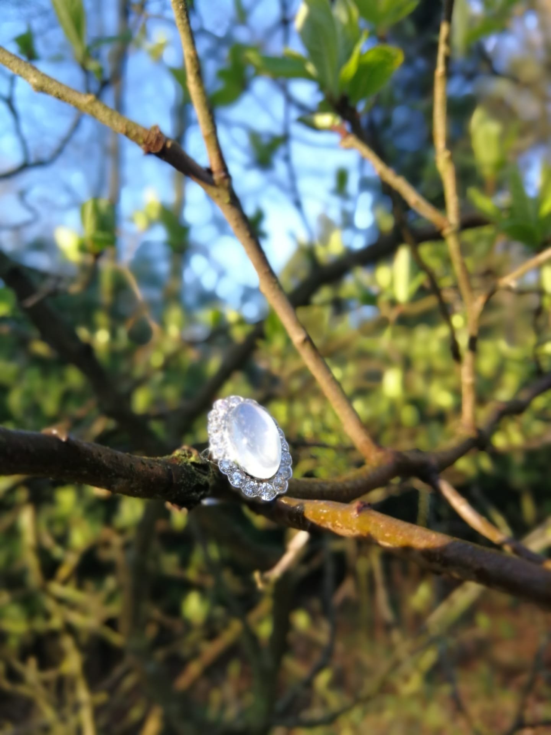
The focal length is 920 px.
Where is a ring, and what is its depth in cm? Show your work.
Location: (249, 448)
Edge pixels: (221, 398), (277, 495)
Span in pixels = √((277 - 221)² + (495 - 398)²) = 112 px
Physical span ≈ 2.0 cm
Depth = focal length · physical span / span in pixels = 920 · 2.0 / 112 = 16.4 cm
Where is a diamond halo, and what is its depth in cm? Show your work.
Location: (233, 457)
Edge pixels: (213, 405), (275, 497)
Span in pixels = √((275 - 213)² + (497 - 405)²) = 111 px
Physical span ≈ 2.0 cm
Depth = focal length · physical span / span in pixels = 920 · 2.0 / 111 = 16.6 cm
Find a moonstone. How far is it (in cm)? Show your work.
Location: (254, 440)
Edge pixels: (241, 403), (267, 478)
Span in pixels = √((267 - 241)² + (478 - 403)²) = 79 px
Physical span ≈ 1.5 cm
Depth = focal length · physical span / span in pixels = 920 · 1.5 / 79 = 17.5 cm
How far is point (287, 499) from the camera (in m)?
0.163
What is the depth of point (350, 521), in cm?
15.3
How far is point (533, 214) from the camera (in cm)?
22.3
